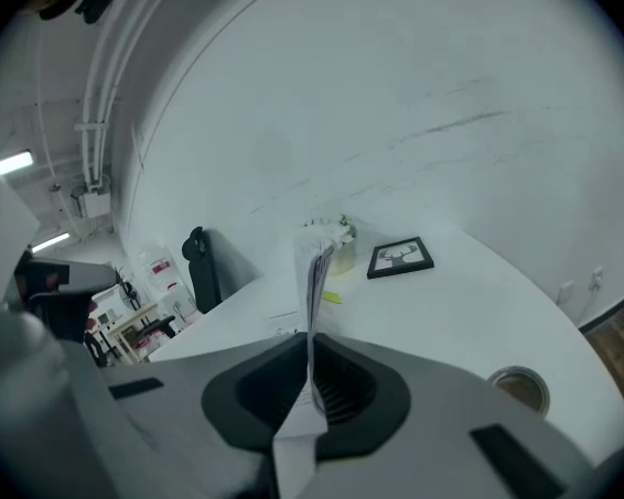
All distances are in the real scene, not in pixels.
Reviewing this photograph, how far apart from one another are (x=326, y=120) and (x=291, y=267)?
596 millimetres

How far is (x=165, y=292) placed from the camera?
1273 millimetres

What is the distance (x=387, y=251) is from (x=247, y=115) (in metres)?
0.775

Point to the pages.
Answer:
[315, 271]

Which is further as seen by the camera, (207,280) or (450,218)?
(207,280)

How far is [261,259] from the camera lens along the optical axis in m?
0.806

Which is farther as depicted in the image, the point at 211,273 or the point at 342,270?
the point at 211,273

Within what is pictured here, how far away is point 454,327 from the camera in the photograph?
172mm

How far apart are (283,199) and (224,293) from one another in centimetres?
86.4

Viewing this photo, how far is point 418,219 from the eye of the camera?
1.538 feet

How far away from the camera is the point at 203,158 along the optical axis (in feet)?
2.459

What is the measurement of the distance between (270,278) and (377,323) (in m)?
0.581

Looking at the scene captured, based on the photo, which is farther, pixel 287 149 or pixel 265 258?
pixel 265 258

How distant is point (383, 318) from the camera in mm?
255

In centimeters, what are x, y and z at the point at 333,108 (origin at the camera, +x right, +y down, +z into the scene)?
(7.2, -46.5, 44.9)

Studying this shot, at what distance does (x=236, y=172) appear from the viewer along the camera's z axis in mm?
690

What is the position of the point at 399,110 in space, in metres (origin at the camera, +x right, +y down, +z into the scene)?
(0.264, -0.416, 0.379)

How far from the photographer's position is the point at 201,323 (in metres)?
0.512
